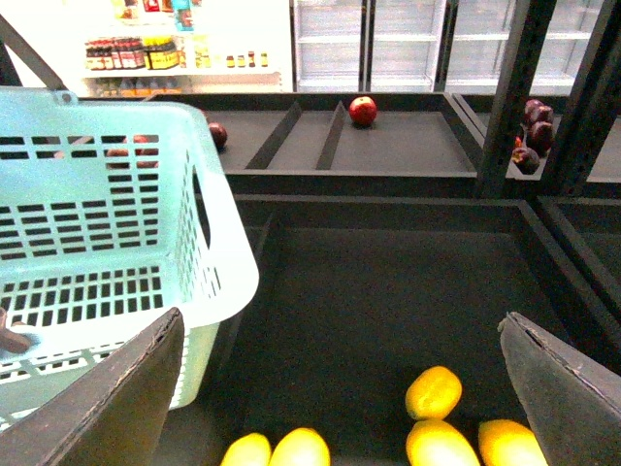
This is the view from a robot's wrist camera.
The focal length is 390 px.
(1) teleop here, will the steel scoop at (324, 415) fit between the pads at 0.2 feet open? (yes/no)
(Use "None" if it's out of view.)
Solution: None
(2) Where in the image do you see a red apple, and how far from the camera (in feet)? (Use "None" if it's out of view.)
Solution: (364, 110), 4.3 feet
